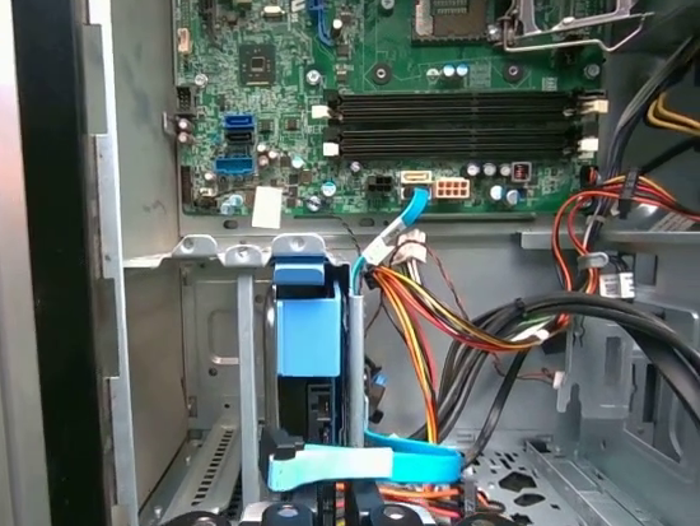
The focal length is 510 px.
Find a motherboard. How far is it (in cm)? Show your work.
Location: (341, 96)
Edge pixels: (177, 99), (596, 99)
Apparent size = 596 - 177 = 419 px
Actual size ≈ 23.5 cm
Depth = focal length * actual size / apparent size = 510 * 23.5 / 419 = 28.6 cm
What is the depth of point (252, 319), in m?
0.17
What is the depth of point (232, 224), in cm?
31.2
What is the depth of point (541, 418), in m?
0.33
